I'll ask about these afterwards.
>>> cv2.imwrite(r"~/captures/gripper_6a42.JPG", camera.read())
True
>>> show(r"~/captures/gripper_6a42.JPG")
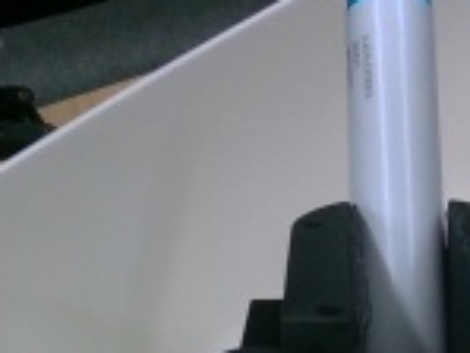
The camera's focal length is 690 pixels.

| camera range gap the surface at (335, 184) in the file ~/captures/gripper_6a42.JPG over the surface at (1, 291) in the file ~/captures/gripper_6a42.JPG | 79 mm. |
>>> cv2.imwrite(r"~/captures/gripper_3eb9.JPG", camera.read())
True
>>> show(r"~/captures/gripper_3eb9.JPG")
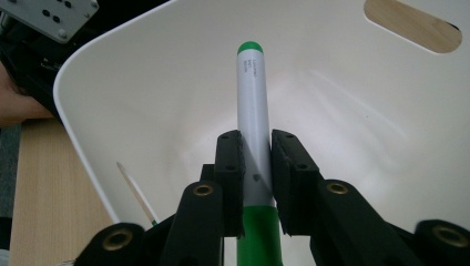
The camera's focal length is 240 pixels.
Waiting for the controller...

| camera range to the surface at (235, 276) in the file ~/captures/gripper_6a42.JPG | 268 mm. |
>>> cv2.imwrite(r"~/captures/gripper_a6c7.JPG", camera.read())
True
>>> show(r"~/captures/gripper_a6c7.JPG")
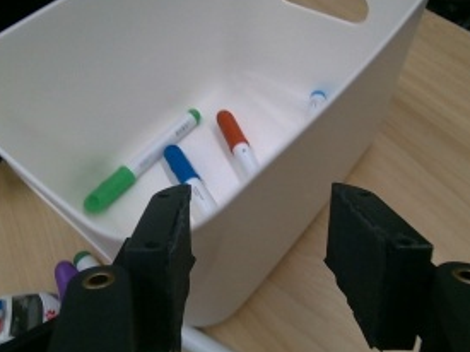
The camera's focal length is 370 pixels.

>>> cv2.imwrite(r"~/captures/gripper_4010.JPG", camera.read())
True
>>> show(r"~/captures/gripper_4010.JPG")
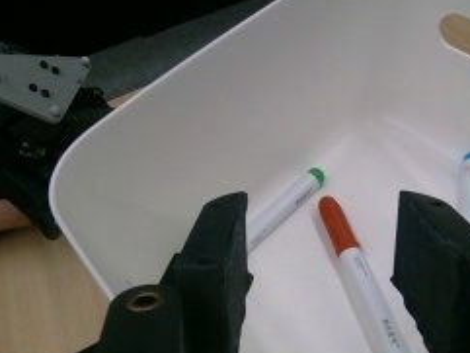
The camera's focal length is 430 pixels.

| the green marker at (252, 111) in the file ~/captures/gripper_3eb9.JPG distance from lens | 106 mm. |
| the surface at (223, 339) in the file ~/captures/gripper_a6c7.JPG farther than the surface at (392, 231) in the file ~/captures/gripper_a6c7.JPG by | 170 mm. |
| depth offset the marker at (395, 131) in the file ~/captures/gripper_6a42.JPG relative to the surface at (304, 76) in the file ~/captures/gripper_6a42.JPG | -137 mm. |
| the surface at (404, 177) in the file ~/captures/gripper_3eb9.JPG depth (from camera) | 227 mm. |
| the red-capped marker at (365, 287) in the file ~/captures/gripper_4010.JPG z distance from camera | 262 mm. |
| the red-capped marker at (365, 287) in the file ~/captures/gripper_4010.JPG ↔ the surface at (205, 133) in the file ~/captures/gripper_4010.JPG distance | 139 mm. |
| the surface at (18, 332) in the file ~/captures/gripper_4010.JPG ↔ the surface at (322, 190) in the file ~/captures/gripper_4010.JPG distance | 245 mm. |
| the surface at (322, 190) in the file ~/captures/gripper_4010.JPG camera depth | 327 mm. |
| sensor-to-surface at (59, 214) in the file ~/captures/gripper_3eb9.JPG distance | 232 mm. |
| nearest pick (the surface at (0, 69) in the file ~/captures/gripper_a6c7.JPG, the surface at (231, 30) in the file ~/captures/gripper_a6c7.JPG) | The surface at (0, 69) in the file ~/captures/gripper_a6c7.JPG. |
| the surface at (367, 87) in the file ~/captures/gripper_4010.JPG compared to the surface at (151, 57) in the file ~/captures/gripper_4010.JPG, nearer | The surface at (367, 87) in the file ~/captures/gripper_4010.JPG. |
